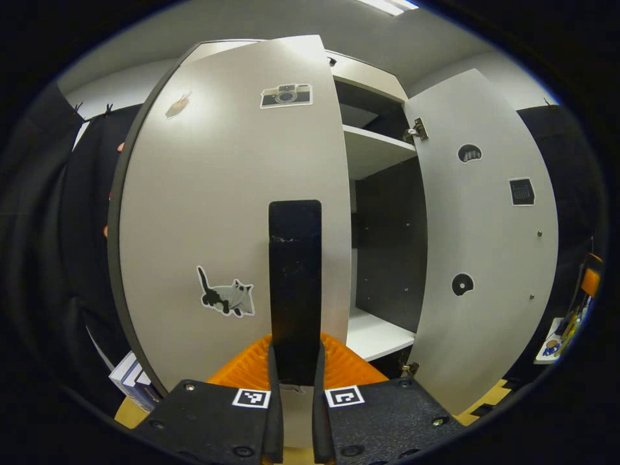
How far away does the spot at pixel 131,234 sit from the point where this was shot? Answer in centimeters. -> 12.3 cm.
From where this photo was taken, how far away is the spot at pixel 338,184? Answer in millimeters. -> 156 mm.
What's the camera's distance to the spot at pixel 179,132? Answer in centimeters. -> 12.4 cm.
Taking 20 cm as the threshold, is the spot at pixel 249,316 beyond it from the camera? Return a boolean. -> False
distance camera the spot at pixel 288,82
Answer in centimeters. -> 15.2 cm.
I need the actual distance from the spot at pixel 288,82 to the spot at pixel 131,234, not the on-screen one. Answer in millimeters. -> 215 mm.
